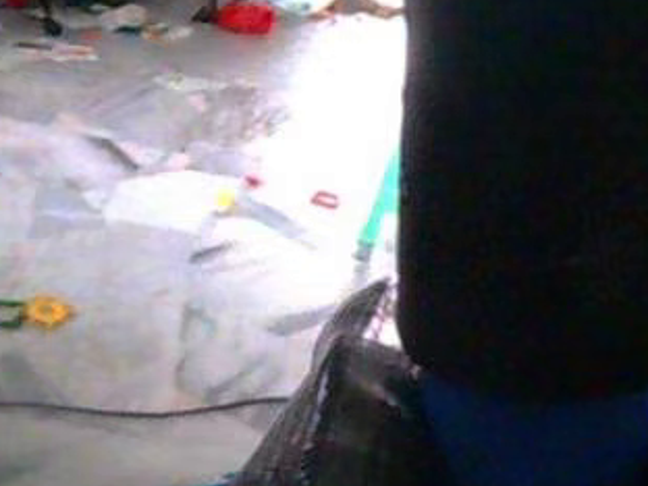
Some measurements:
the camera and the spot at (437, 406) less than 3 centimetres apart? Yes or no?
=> no
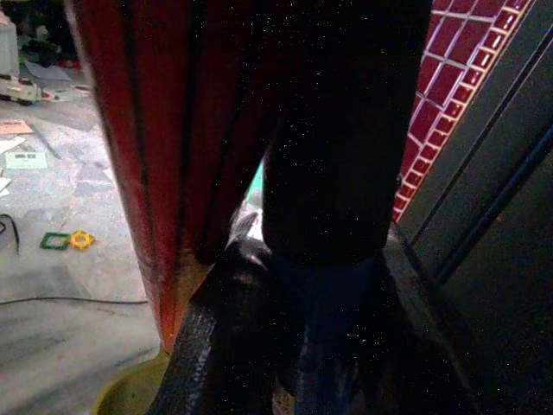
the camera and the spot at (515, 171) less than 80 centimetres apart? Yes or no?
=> yes
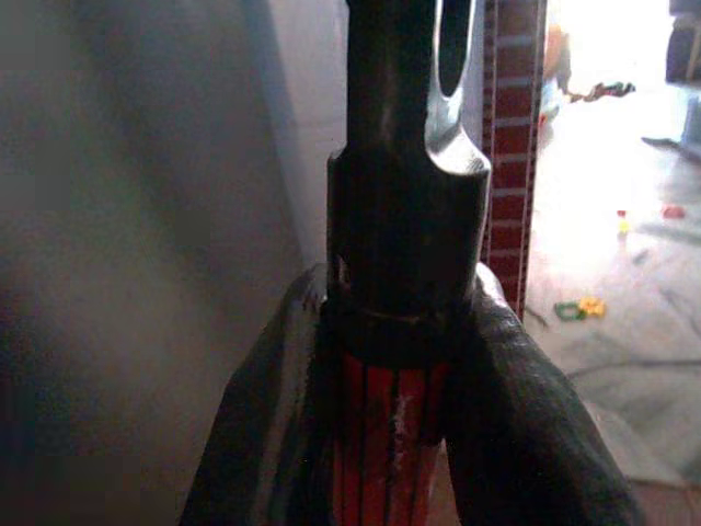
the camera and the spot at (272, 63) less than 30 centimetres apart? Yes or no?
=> no
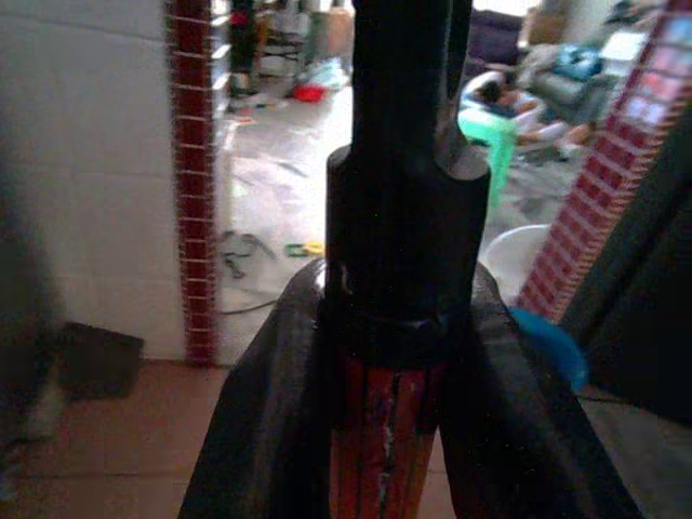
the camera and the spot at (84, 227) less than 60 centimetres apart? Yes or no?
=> no
